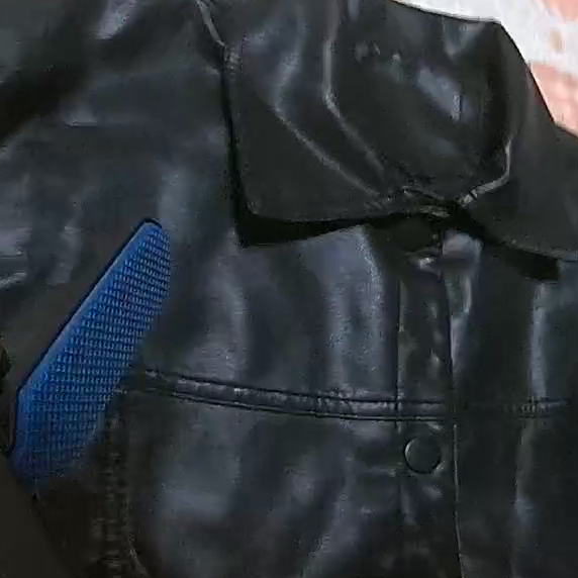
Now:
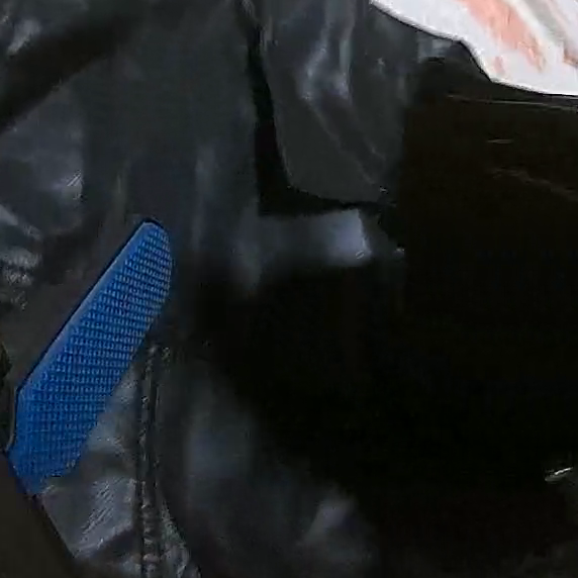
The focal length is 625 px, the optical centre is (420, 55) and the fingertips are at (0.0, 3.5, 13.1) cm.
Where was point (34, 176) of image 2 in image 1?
out of view
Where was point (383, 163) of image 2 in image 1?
[384, 171]
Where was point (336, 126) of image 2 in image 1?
[321, 141]
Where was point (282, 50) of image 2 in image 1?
[250, 69]
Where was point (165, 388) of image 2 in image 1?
[137, 425]
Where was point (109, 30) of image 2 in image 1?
[50, 82]
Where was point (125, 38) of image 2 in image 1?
[72, 86]
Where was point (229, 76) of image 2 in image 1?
[196, 104]
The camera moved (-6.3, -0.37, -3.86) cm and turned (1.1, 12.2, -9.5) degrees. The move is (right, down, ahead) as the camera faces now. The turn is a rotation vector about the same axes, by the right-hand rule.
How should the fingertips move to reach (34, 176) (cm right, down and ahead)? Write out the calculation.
Match in image 1: out of view, so can't triangulate
Depth by eye ≈ 16.6 cm
Right of the camera ≈ -12.1 cm
Down from the camera ≈ 3.8 cm
Offset = (right, down, depth) - fingertips = (-12.1, 3.8, 16.6) - (0.0, 3.5, 13.1) = (-12.1, 0.3, 3.5) cm
Between the fingers? no
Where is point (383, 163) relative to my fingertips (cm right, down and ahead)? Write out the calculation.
Match in image 1: (384, 171)
Lens distortion: small
Corrected for the turn = (384, 171) rotated by (-1.1, -12.2, 9.5) degrees = (226, 169)
Disparity in x = 226 - 383 = -157 px
Pixels from centre = 226 - 420 = -194 px
Depth = (focal length × move right - pixels from centre × move ahead) / disparity = (625 × (-6.3) - (-194) × (-3.86)) / (-157) = (-3937.5 - 748.84) / (-157) = -4686.34 / (-157) = 29.8 cm
Right of the camera = (x - centre x) × depth / focal length = (383 - 420) × 29.8 / 625 = -1.8 cm
Down from the camera = (y - centre y) × depth / focal length = (163 - 55) × 29.8 / 625 = 5.1 cm
Offset = (right, down, depth) - fingertips = (-1.8, 5.1, 29.8) - (0.0, 3.5, 13.1) = (-1.8, 1.6, 16.7) cm
Between the fingers? no
